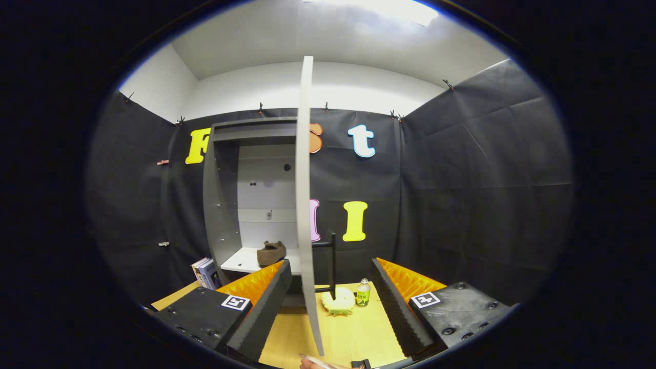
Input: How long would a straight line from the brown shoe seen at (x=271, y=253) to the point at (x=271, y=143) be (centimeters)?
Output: approximately 54.5 cm
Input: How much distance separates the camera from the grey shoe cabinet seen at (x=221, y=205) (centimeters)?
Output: approximately 58.2 cm
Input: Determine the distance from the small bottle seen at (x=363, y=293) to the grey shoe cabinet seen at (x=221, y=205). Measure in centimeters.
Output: approximately 72.9 cm
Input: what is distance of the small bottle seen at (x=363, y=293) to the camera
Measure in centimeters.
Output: approximately 58.2 cm
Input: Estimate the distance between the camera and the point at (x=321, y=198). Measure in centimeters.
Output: approximately 103.1 cm
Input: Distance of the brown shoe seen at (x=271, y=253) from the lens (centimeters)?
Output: approximately 57.2 cm
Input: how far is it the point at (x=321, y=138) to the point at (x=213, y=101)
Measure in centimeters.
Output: approximately 105.3 cm
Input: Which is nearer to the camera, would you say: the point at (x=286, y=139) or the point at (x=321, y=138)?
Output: the point at (x=286, y=139)
